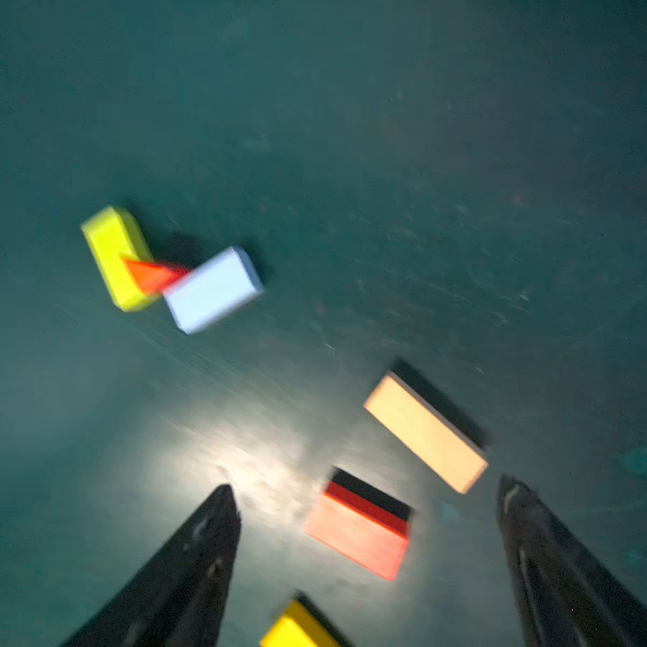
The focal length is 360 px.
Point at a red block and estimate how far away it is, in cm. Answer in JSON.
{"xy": [346, 522], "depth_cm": 23.6}
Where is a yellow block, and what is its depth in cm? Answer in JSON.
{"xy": [112, 230], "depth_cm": 26.2}
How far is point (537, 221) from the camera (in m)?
0.224
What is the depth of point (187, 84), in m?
0.270
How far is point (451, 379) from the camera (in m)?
0.236
